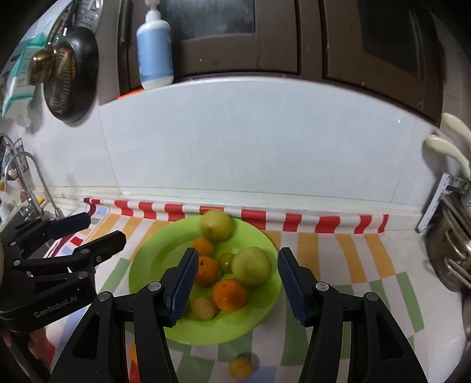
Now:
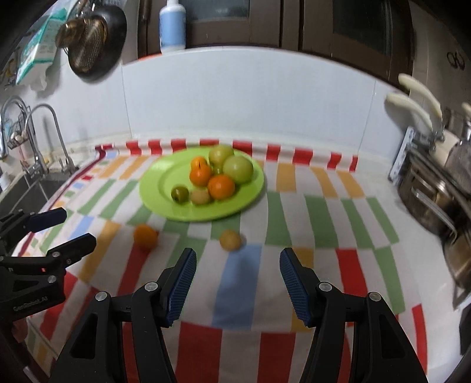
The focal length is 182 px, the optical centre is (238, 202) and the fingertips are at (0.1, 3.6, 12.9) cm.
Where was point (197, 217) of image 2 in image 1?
[201, 342]
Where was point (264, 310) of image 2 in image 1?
out of view
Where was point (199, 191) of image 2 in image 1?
[202, 302]
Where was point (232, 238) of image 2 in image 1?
[243, 369]
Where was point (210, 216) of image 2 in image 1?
[215, 342]
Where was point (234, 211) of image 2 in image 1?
[245, 333]
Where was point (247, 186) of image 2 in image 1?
[261, 290]
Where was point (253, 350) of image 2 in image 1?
out of view
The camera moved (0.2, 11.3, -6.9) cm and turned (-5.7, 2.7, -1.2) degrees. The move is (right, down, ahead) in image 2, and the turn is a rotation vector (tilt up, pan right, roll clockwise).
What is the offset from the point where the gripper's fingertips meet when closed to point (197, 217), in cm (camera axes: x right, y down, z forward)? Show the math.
Match in image 1: (201, 342)
Lens distortion: too large to triangulate
Depth ≈ 23.2 cm
Right of the camera = (x − centre x) × depth / focal length = (197 − 238) × 23.2 / 182 = -5.2 cm
Down from the camera = (y − centre y) × depth / focal length = (217 − 202) × 23.2 / 182 = 1.9 cm
From the fingertips = (right, down, depth) − fingertips = (-5.2, 1.9, 23.2) − (0.1, 3.6, 12.9) = (-5.3, -1.7, 10.3) cm
Between the fingers? no
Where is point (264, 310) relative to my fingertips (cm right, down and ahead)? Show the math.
Match in image 1: out of view, so can't triangulate
Depth ≈ 15.9 cm
Right of the camera ≈ 2.7 cm
Down from the camera ≈ 10.9 cm
From the fingertips = (right, down, depth) − fingertips = (2.7, 10.9, 15.9) − (0.1, 3.6, 12.9) = (2.6, 7.3, 3.0) cm
Between the fingers? no
